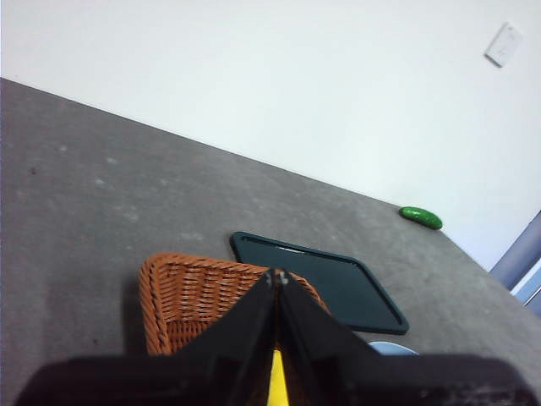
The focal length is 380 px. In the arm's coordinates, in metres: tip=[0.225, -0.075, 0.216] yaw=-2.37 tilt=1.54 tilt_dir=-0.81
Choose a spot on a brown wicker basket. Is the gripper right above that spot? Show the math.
Brown wicker basket: pixel (188, 291)
Spot straight below the gripper: below the image
Error right in the image ~ -0.011 m
Error up in the image ~ 0.199 m
Image right, in the arm's axes = (cos(yaw), sin(yaw)) = (cos(-2.37), sin(-2.37)) = (-0.717, -0.697)
Image up, in the arm's axes = (-sin(yaw), cos(yaw)) = (0.697, -0.717)
Move = error right * image right + error up * image up = -0.011 * (-0.717, -0.697) + 0.199 * (0.697, -0.717) = (0.147, -0.135) m
Target = tip + move = (0.225, -0.075) + (0.147, -0.135) = (0.372, -0.210) m
Length of the move = sqrt(0.147**2 + (-0.135)**2) = 0.200 m
Lined up (within 0.02 m)? 0.200 >= 0.02, so no
